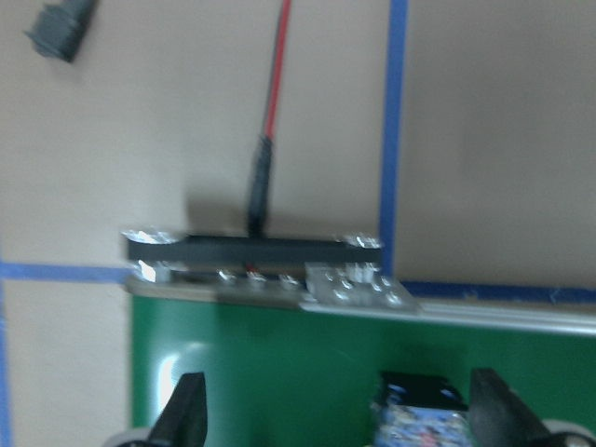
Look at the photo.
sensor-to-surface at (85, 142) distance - 24.9 centimeters
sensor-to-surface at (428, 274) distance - 26.2 centimeters
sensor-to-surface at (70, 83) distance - 24.5 centimeters
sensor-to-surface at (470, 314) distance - 19.9 centimeters
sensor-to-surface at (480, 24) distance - 24.4 centimeters
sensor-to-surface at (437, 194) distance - 25.6 centimeters
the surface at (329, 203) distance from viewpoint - 25.6 centimeters
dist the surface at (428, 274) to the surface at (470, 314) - 6.4 centimeters
